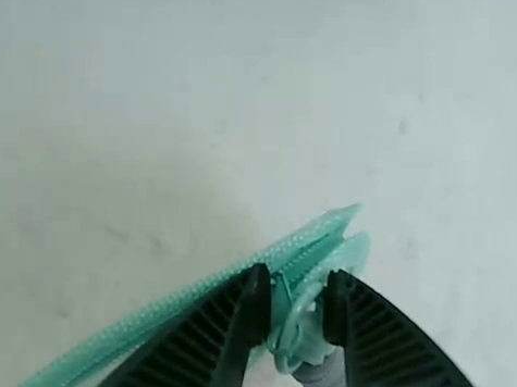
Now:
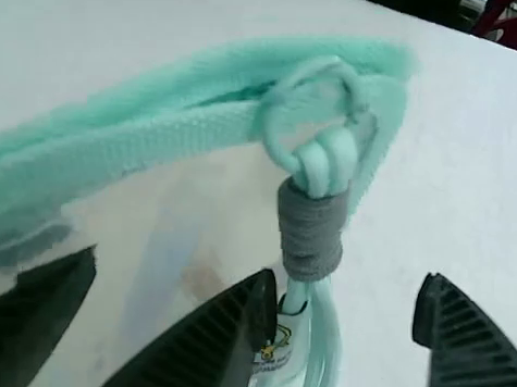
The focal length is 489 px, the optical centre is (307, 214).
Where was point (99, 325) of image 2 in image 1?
[141, 278]
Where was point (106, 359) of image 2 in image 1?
[152, 306]
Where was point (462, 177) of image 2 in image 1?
[476, 91]
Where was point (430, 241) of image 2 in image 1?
[440, 167]
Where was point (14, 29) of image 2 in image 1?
out of view
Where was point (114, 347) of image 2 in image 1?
[157, 295]
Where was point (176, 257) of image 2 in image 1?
[197, 209]
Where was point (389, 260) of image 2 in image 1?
[398, 191]
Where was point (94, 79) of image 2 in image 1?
[87, 27]
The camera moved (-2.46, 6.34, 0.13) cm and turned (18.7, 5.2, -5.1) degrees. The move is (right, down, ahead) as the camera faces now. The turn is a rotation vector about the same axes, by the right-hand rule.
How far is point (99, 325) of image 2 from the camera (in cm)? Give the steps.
Same point in image 1: (141, 278)
Lens distortion: small
Corrected for the turn = (141, 278) rotated by (-18.7, -5.2, 5.1) degrees = (56, 440)
Shift in y = 440 - 325 = 115 px
Pixels from centre = 440 - 214 = 226 px
Depth = (focal length * move down - pixels from centre * move ahead) / shift = (489 * 6.34 - 226 * 0.13) / 115 = (3100.26 - 29.38) / 115 = 3070.88 / 115 = 26.7 cm
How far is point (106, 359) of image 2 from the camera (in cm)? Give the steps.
Same point in image 1: (152, 306)
Lens distortion: small
Corrected for the turn = (152, 306) rotated by (-18.7, -5.2, 5.1) degrees = (61, 476)
Shift in y = 476 - 359 = 117 px
Pixels from centre = 476 - 214 = 262 px
Depth = (focal length * move down - pixels from centre * move ahead) / shift = (489 * 6.34 - 262 * 0.13) / 117 = (3100.26 - 34.06) / 117 = 3066.2 / 117 = 26.2 cm
